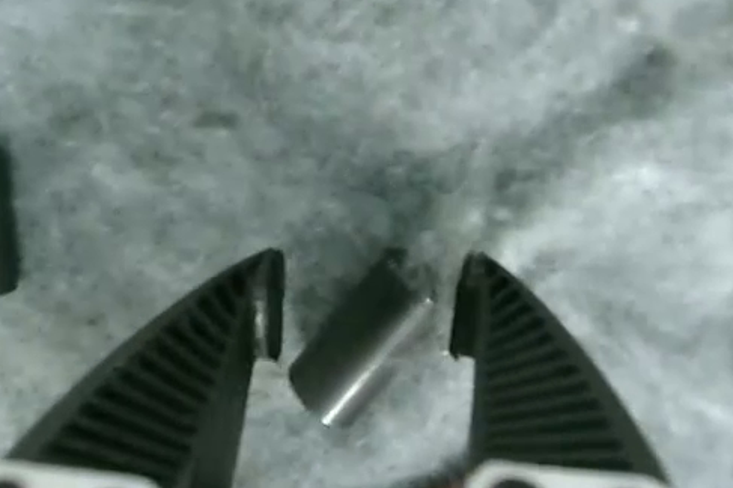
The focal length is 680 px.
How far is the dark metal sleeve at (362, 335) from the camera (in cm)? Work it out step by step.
Actual span ≈ 3.2 cm
Endpoints: (308, 408), (404, 280)
Span in the image = √((404 − 308)² + (408 − 280)²) = 160 px
Distance = focal length × actual span ÷ span in the image = 680 × 3.2 ÷ 160 = 13.6 cm
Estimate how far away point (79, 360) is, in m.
0.163
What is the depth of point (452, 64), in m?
0.136
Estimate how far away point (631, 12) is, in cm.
12.6
